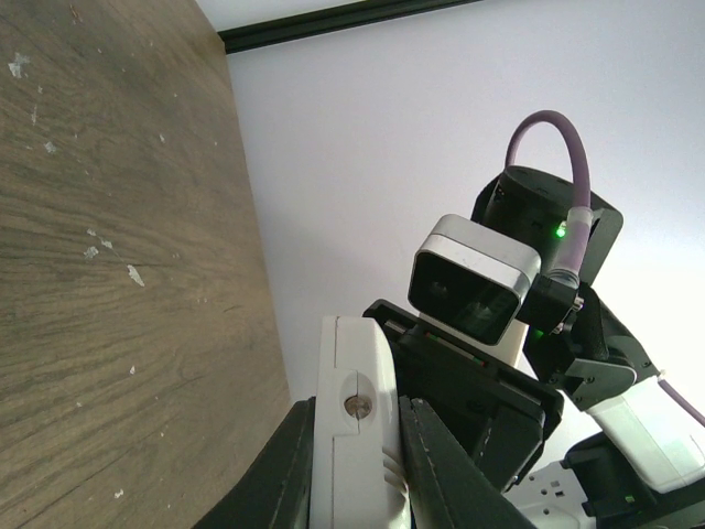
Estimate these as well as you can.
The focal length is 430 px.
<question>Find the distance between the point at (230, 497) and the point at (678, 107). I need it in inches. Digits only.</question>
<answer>38.6</answer>
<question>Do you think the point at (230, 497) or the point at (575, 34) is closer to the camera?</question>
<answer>point at (230, 497)</answer>
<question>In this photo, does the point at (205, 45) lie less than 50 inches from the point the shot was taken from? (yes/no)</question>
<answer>yes</answer>
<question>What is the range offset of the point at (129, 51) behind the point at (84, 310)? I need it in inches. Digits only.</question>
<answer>5.1</answer>
